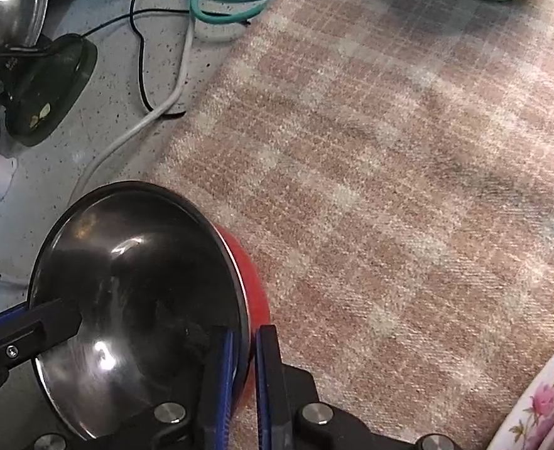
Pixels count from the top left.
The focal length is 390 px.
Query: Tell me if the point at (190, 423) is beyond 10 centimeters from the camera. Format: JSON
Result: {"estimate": false}
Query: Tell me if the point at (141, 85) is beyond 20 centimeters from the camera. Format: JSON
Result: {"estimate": true}
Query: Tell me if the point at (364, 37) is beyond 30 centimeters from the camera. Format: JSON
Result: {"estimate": false}
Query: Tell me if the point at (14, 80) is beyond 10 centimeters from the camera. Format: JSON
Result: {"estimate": true}
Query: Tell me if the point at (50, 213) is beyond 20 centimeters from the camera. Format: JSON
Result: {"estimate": true}
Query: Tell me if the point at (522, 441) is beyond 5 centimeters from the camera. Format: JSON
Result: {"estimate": true}
